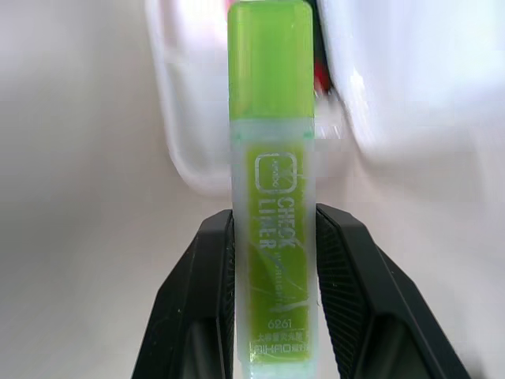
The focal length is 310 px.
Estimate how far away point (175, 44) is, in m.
0.143
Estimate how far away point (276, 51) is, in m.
0.080
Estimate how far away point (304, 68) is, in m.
0.081
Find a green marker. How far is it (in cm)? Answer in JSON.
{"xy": [271, 55], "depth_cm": 8.0}
